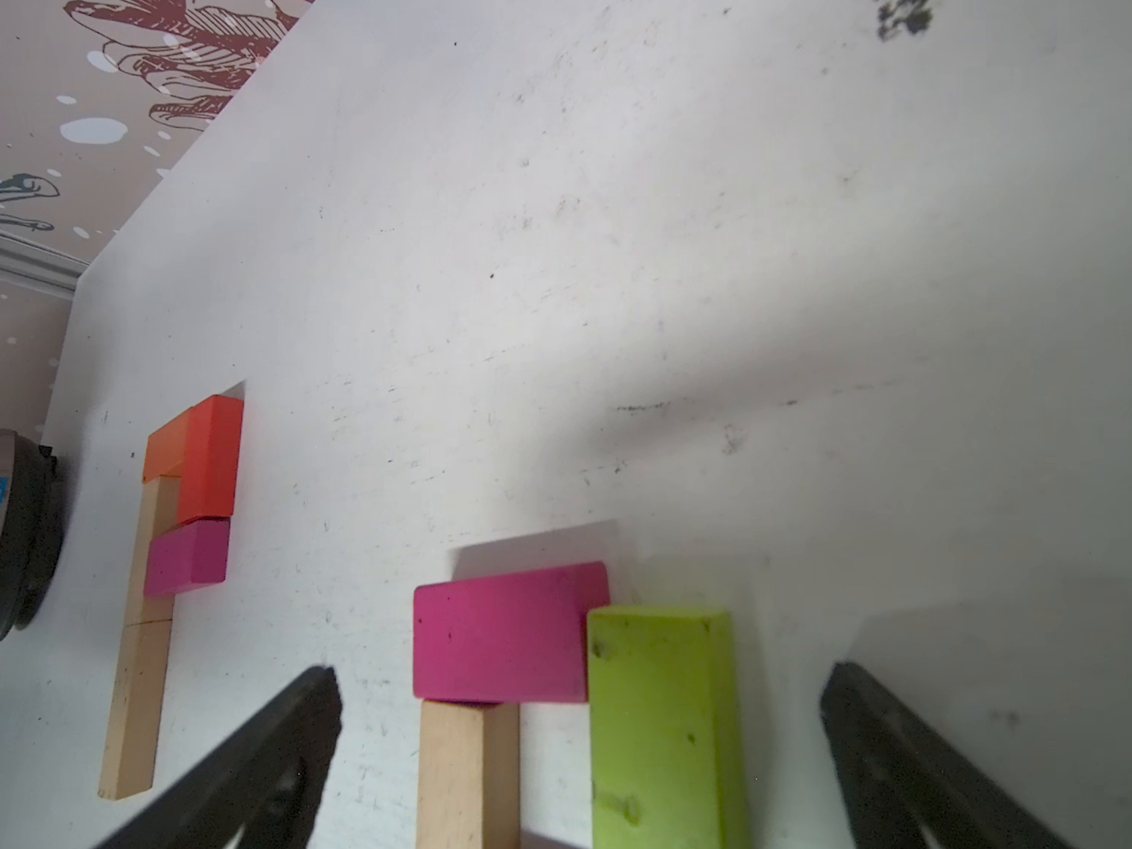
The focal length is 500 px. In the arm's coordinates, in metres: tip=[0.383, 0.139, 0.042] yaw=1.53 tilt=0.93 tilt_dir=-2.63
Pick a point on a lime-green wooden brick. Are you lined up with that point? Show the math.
Lime-green wooden brick: at (659, 730)
Going straight down, the gripper lands at: (626, 677)
Error right in the image ≈ 0.007 m
Error up in the image ≈ -0.008 m
Image right, in the arm's axes = (cos(yaw), sin(yaw)) = (cos(1.53), sin(1.53)) = (0.041, 0.999)
Image up, in the arm's axes = (-sin(yaw), cos(yaw)) = (-0.999, 0.041)
Move = error right · image right + error up · image up = 0.007 · (0.041, 0.999) + (-0.008) · (-0.999, 0.041) = (0.008, 0.007) m
Goal = tip + move = (0.383, 0.139) + (0.008, 0.007) = (0.391, 0.146) m
Length of the move = √(0.008² + 0.007²) = 0.011 m
Lined up (within 0.02 m)? 0.011 < 0.02, so yes
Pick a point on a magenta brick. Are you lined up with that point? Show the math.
Magenta brick: at (507, 633)
Going straight down, the gripper lands at: (626, 677)
Error right in the image ≈ -0.034 m
Error up in the image ≈ 0.007 m
Image right, in the arm's axes = (cos(yaw), sin(yaw)) = (cos(1.53), sin(1.53)) = (0.041, 0.999)
Image up, in the arm's axes = (-sin(yaw), cos(yaw)) = (-0.999, 0.041)
Move = error right · image right + error up · image up = -0.034 · (0.041, 0.999) + 0.007 · (-0.999, 0.041) = (-0.008, -0.034) m
Goal = tip + move = (0.383, 0.139) + (-0.008, -0.034) = (0.375, 0.105) m
Length of the move = √((-0.008)² + (-0.034)²) = 0.035 m
Lined up (within 0.02 m)? 0.035 ≥ 0.02, so no
